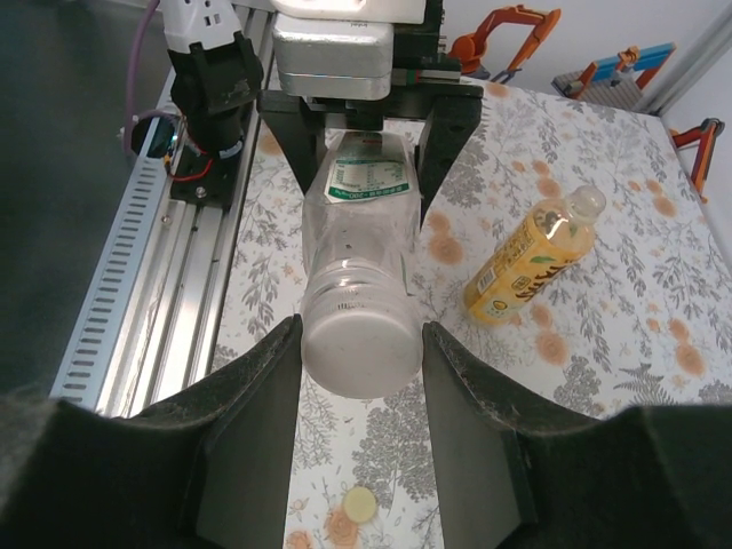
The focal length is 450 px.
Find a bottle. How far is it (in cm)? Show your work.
Location: (555, 235)
Opposite edges: (514, 232), (556, 274)
Span in pixels = sqrt((556 - 514)^2 + (274 - 232)^2) = 59 px
Physical span: about 5.3 cm
Distance = focal length * physical span / span in pixels = 450 * 5.3 / 59 = 40.4 cm
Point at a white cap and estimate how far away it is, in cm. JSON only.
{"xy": [361, 326], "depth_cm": 13.6}
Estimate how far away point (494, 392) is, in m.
0.09
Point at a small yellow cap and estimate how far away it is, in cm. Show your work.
Location: (359, 502)
Opposite edges: (347, 492), (372, 518)
Span in pixels = sqrt((372 - 347)^2 + (518 - 492)^2) = 36 px
Physical span: about 3.1 cm
Distance = focal length * physical span / span in pixels = 450 * 3.1 / 36 = 38.8 cm
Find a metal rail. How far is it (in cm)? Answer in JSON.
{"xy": [143, 337], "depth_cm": 44.0}
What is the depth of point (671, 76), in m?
0.83
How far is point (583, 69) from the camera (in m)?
0.83
